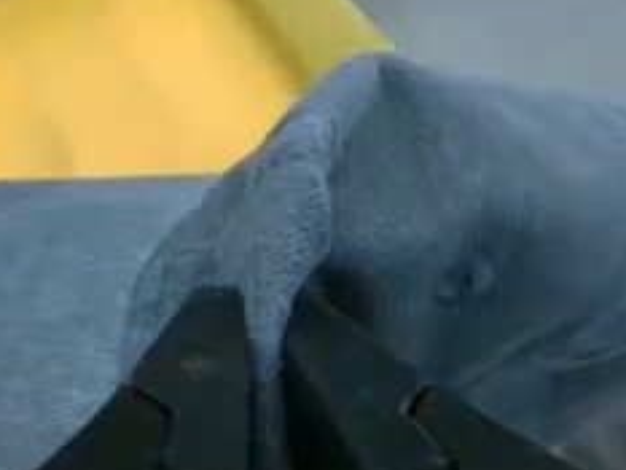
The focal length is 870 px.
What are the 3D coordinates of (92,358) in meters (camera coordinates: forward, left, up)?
(0.111, 0.029, -0.016)

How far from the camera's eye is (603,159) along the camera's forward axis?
0.479 feet

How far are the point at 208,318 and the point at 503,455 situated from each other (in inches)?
1.38

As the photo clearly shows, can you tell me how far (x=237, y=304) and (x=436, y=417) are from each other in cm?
3.1

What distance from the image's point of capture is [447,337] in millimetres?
134

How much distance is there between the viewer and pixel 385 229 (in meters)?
0.121

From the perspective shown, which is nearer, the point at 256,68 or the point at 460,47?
the point at 256,68

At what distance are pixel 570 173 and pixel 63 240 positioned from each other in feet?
0.256

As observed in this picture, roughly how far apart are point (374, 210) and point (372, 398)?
48 mm

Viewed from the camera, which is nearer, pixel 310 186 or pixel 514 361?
pixel 310 186

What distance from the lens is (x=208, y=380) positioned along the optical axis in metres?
0.077

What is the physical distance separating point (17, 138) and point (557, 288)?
31.8 cm

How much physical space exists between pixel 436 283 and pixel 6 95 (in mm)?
348

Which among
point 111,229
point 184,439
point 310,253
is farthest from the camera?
point 111,229

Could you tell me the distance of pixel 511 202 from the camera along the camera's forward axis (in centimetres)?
13.3

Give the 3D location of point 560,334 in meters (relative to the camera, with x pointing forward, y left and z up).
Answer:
(0.143, -0.037, -0.015)

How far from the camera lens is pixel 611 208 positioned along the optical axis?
0.144 meters

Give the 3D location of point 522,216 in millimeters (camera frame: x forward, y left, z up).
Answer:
(134, -30, 3)

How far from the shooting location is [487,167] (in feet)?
0.435

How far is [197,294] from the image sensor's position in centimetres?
10.0

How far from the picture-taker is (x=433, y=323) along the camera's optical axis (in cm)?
13.0

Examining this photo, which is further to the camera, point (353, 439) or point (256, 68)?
point (256, 68)

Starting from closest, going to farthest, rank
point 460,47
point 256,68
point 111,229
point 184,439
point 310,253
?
point 184,439 → point 310,253 → point 111,229 → point 256,68 → point 460,47
